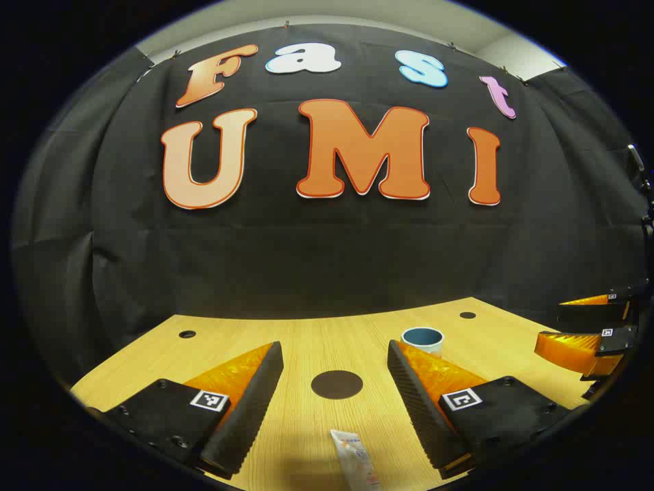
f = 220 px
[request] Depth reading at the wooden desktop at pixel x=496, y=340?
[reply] 0.338 metres.
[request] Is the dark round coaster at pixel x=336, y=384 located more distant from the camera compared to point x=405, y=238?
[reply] No.
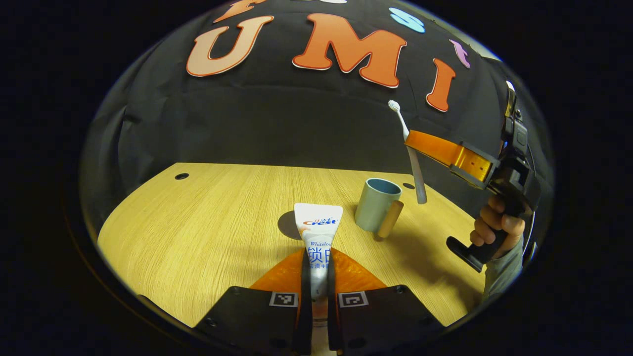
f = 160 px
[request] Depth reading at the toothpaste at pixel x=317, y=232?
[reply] 0.125 metres.
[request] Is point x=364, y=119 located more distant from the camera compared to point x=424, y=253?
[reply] Yes.
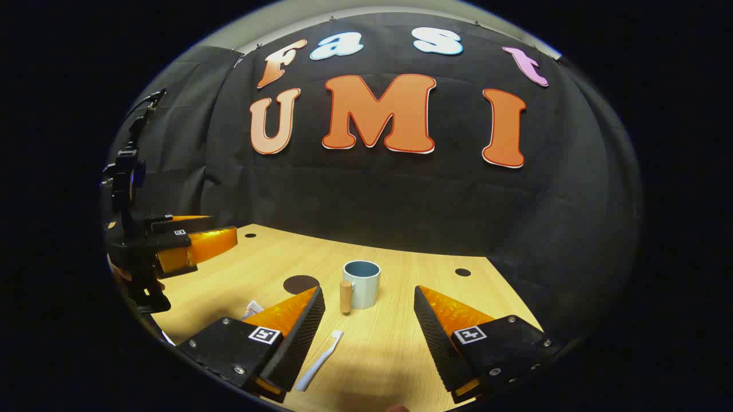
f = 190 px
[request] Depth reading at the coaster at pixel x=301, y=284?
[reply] 0.405 metres.
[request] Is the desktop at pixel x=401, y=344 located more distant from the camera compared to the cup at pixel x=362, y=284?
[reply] No.
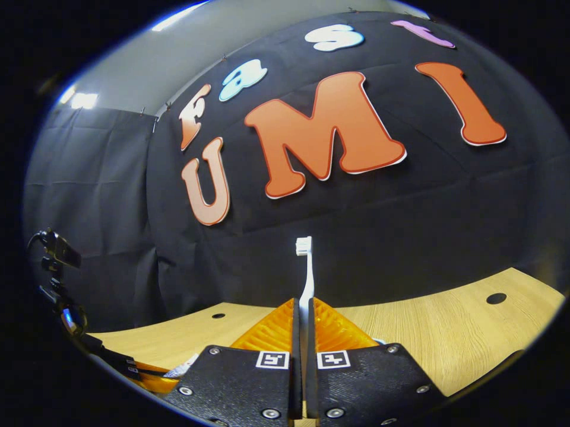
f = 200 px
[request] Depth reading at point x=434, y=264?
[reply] 0.326 metres.
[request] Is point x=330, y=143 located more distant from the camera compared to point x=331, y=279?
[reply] No.
